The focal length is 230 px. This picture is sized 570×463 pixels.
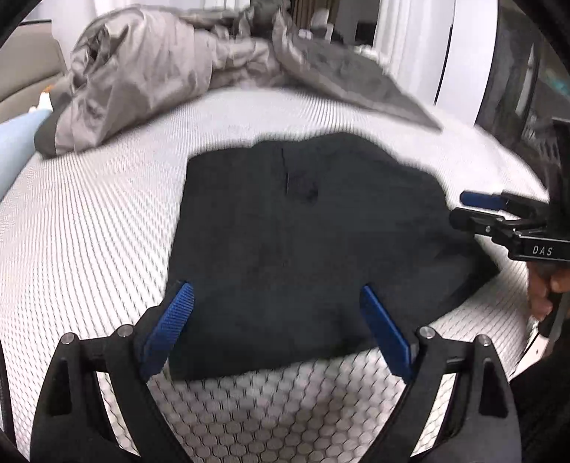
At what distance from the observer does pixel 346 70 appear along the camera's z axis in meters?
0.73

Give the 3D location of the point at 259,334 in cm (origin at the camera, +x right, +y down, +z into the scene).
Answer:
(-1.7, 7.1, 14.4)

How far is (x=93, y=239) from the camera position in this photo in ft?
0.66

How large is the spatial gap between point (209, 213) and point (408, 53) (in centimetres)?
249.3

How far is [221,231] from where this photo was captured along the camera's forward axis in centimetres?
20.1

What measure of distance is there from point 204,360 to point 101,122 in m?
0.51

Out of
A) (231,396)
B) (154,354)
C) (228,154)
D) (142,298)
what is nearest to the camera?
(154,354)

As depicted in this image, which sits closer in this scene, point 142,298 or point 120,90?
point 142,298

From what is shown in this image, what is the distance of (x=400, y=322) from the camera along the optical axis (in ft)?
0.25

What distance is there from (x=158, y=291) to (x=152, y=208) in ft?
0.40

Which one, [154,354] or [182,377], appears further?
[182,377]

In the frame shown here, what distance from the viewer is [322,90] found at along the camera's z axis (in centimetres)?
60.0

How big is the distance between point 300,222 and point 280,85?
72.0 cm

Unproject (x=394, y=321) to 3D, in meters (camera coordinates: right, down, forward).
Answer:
(0.043, 0.036, 0.077)

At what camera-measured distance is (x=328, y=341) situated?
0.15 meters

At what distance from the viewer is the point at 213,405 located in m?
0.11

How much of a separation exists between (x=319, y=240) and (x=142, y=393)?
0.17 m

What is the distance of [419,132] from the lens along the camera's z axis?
0.54 metres

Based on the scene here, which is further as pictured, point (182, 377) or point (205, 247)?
point (205, 247)

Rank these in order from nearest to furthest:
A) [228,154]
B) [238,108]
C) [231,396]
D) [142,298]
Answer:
[231,396]
[142,298]
[228,154]
[238,108]

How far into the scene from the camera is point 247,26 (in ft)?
1.82

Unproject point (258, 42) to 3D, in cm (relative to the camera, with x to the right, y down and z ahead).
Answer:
(-9.2, -67.5, 60.1)
